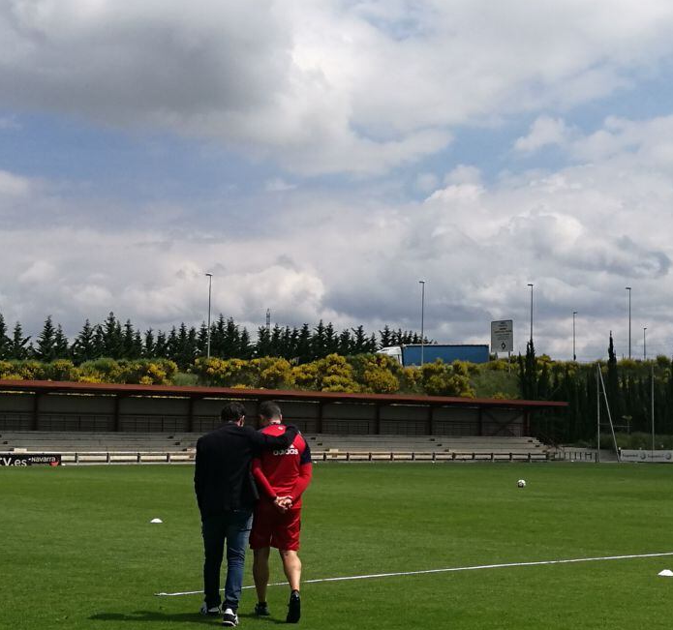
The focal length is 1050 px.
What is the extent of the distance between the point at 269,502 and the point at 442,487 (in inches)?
1110

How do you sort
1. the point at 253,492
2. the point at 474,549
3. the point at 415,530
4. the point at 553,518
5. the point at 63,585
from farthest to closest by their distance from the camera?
the point at 553,518
the point at 415,530
the point at 474,549
the point at 63,585
the point at 253,492

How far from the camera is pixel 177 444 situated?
74048 mm

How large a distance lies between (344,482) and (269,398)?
36.3 metres

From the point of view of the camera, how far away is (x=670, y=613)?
36.5ft

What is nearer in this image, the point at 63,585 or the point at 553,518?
the point at 63,585

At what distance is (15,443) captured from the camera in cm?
6618

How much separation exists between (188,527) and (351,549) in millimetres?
4677

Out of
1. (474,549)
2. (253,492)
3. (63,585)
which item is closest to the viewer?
(253,492)

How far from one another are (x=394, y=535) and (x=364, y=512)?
5686 millimetres

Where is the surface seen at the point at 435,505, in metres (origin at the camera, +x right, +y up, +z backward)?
(2.60, -5.02, -27.64)

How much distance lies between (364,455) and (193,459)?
13982 mm

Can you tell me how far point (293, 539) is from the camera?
1021 centimetres

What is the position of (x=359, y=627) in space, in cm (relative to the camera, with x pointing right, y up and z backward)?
(22, -297, -997)

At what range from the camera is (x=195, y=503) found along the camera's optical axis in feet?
89.4

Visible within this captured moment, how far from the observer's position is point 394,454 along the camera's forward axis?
7530 cm

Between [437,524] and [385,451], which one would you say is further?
[385,451]

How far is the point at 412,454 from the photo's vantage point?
76633mm

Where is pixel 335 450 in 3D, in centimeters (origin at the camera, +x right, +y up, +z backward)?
(-7, -973, -7525)

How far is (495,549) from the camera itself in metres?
17.2

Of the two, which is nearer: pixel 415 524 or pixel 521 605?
pixel 521 605

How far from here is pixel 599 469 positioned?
62.1 metres

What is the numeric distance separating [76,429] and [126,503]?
4818 cm
